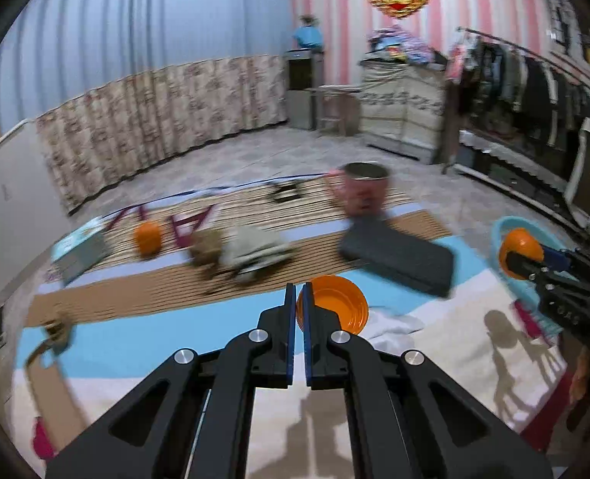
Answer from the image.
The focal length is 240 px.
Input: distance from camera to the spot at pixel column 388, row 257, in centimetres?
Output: Roughly 26.7 centimetres.
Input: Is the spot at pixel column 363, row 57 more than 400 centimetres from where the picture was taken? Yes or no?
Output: No.
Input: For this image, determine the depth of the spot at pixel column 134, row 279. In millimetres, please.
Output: Roughly 265 millimetres.
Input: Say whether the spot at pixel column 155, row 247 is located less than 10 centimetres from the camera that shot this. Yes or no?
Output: No.
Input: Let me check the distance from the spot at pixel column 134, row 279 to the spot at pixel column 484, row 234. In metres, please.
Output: Roughly 1.538 metres.
